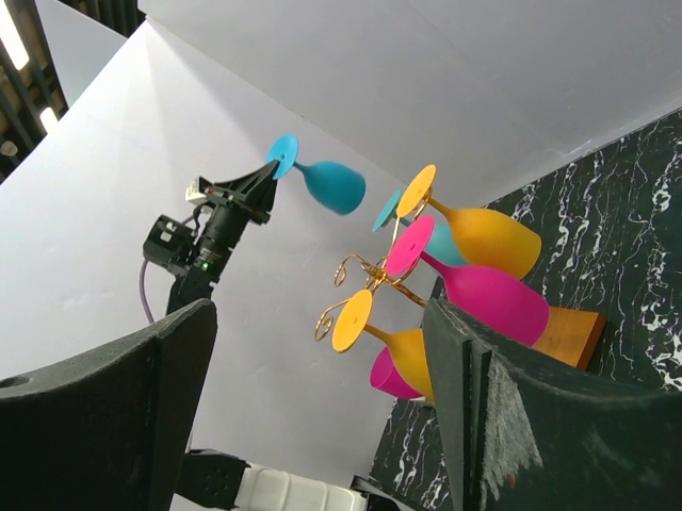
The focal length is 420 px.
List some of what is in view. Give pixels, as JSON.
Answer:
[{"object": "rack", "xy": [369, 279]}, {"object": "held glass", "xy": [324, 182]}]

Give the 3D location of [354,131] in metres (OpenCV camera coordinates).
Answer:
(0.032, -0.327, 1.069)

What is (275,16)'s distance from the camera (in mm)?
863

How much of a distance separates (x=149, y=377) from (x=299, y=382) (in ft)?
2.919

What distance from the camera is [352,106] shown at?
39.30 inches

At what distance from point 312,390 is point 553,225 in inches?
24.18

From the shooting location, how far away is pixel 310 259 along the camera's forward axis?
3.332 ft

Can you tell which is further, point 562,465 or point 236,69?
point 236,69

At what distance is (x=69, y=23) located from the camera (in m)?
1.062

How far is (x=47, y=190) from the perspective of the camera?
83.2 cm

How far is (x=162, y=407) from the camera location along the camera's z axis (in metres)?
0.100

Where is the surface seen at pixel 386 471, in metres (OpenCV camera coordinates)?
(0.092, 0.439, 0.865)

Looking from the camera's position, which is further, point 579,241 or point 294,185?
point 294,185

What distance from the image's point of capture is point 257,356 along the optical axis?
36.33 inches

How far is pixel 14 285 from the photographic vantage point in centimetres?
78.0

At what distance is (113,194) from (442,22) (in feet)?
2.407

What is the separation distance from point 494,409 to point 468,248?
444 millimetres
